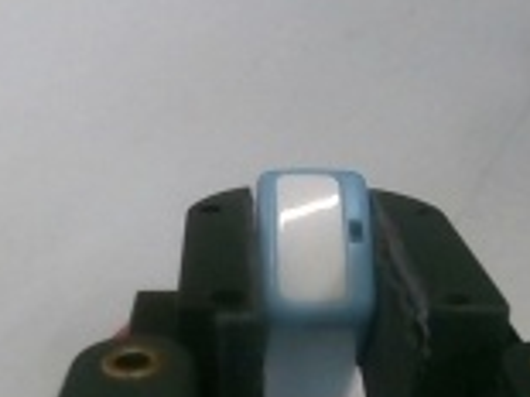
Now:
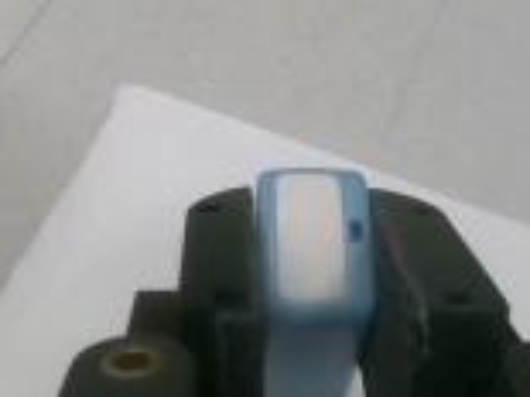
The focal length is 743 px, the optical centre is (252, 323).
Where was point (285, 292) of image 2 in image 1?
moved
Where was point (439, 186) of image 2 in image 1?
out of view
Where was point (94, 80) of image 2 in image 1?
out of view
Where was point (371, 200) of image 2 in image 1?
on the gripper
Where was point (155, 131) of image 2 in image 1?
out of view
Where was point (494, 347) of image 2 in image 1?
on the gripper
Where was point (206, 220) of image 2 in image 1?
on the gripper
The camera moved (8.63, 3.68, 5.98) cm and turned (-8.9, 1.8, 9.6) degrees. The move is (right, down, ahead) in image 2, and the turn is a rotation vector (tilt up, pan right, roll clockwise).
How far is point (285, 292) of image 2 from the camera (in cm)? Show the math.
Match in image 1: it moved, so can't triangulate
Depth by eye ~ 10.2 cm
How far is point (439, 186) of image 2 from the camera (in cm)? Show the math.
Match in image 1: out of view, so can't triangulate
Depth by eye ~ 16.3 cm
